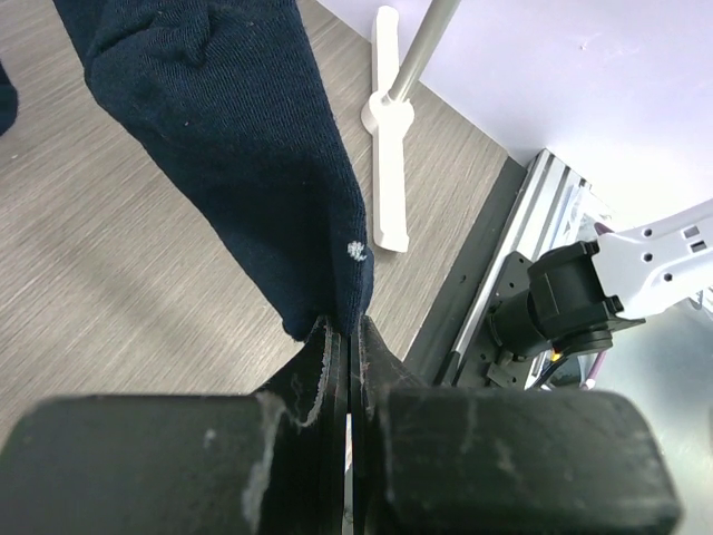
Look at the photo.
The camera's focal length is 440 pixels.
Give me the depth of the spot at pixel (93, 185).
Answer:
37.0 cm
Could you estimate how far the spot at pixel (462, 98) is from the camera?
Answer:
62.3 cm
What's farther from the viewpoint: the spot at pixel (362, 361) or the spot at pixel (582, 210)?
Answer:
The spot at pixel (582, 210)
distance camera the spot at pixel (360, 105)
Answer:
53.2 cm
Compute the norm of the vector from the spot at pixel (93, 185) to the spot at pixel (362, 361).
Answer:
36.6 cm
Depth reading at the spot at pixel (525, 115)?
Answer:
61.5 cm
